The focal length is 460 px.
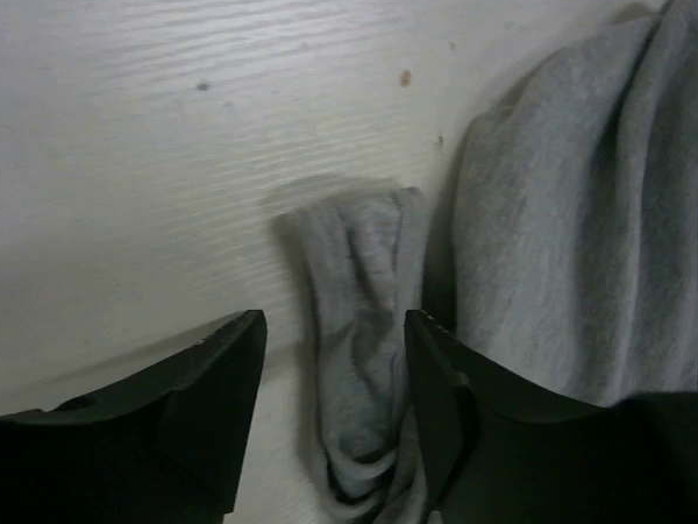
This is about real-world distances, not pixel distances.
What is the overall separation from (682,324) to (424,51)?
18.7 centimetres

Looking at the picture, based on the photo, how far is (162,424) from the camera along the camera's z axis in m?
0.073

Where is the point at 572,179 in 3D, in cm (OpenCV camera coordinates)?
(9.8, -3.6, 20.0)

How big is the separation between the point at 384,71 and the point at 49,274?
0.403 ft

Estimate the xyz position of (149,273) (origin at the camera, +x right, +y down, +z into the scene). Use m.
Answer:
(-0.060, 0.003, 0.135)

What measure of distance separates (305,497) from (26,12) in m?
0.178

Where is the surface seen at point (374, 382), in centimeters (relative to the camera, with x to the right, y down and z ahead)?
(0.9, 4.5, 16.8)

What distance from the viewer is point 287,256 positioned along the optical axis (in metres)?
0.154

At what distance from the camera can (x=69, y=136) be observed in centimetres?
12.0

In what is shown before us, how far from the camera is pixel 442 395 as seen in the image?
0.095 m

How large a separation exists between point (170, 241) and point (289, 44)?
0.071m

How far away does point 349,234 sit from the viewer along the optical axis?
0.155m

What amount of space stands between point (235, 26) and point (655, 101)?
7.37 inches

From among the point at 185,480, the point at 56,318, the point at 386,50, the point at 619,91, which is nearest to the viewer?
the point at 185,480

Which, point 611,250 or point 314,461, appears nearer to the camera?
point 314,461

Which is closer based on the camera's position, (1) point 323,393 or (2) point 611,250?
(1) point 323,393

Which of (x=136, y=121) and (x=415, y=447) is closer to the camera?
(x=136, y=121)

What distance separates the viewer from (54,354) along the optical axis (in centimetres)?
12.7

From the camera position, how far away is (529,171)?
6.90 inches

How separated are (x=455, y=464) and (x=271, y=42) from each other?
126 millimetres

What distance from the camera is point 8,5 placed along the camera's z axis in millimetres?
109

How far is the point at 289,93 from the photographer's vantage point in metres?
0.144

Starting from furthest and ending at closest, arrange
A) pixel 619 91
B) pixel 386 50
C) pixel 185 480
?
pixel 619 91
pixel 386 50
pixel 185 480
